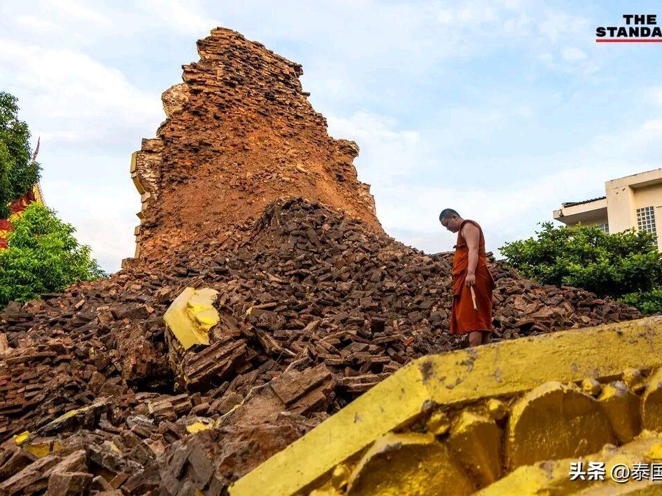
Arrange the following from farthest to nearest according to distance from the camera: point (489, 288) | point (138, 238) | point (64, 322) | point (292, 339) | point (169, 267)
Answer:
1. point (138, 238)
2. point (169, 267)
3. point (64, 322)
4. point (292, 339)
5. point (489, 288)

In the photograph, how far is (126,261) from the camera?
44.3 ft

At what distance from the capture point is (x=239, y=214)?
1333cm

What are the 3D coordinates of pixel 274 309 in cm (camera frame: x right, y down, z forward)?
(-70, 76, 697)

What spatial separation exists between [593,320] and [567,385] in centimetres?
731

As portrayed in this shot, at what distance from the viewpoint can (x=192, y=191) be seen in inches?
566

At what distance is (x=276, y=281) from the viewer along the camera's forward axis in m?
8.21

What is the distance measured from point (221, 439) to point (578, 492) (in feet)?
4.63

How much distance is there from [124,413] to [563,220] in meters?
17.2

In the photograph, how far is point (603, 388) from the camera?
1.58m

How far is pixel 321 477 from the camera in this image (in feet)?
5.07

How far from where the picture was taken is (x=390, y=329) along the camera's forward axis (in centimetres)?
690

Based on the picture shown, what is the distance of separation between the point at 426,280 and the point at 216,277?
3236 mm

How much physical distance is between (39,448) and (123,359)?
2.68 metres

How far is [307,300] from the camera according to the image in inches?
299

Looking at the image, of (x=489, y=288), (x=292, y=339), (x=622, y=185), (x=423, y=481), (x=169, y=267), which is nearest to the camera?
(x=423, y=481)

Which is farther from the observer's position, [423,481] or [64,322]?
[64,322]

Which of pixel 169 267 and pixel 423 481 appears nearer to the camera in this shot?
pixel 423 481

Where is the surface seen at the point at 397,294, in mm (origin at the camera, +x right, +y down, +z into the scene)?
(962, 673, 8143)

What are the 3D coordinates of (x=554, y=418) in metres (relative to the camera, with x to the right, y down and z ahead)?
(0.60, 0.46, 1.50)

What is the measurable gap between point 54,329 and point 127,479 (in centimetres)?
669

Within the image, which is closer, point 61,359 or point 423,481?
point 423,481

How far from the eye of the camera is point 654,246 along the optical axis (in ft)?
44.7
